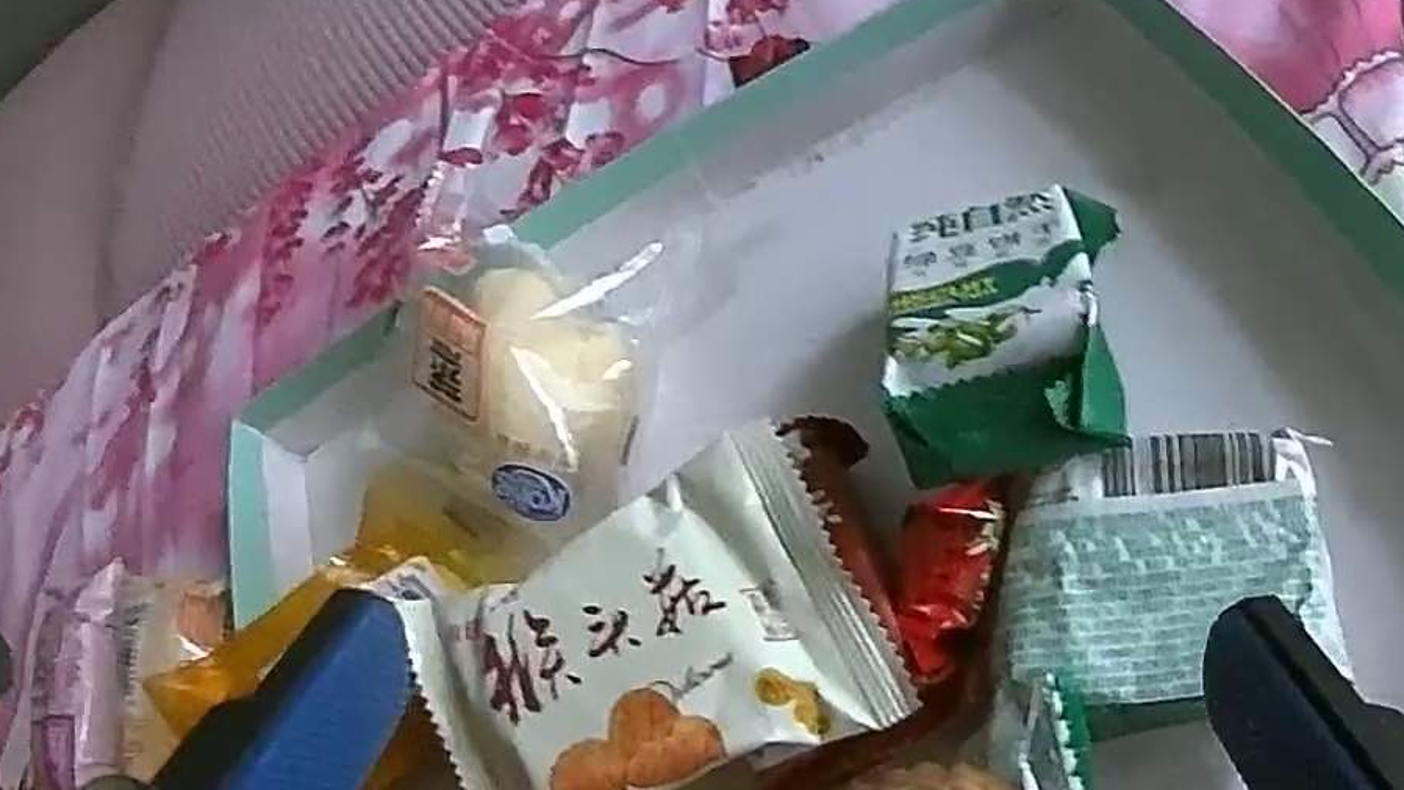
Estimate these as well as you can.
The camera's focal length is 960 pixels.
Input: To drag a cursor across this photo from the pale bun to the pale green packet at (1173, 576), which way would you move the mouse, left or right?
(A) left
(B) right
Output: B
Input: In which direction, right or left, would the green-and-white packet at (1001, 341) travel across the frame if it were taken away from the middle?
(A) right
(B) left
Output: A
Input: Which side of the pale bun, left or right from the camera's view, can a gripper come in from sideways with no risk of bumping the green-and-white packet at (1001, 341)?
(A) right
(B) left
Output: B
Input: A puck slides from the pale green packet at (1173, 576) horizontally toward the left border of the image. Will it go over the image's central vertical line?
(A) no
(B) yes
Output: B
